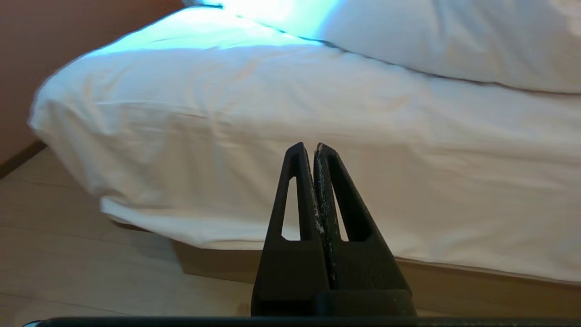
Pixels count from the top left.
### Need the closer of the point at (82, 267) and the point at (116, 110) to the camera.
point at (116, 110)

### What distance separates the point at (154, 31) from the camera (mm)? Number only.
691

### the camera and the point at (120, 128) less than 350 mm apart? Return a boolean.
false

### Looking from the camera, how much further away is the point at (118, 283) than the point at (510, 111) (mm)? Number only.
400

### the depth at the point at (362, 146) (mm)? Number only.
421

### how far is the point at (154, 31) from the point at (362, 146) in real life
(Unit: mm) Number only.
580

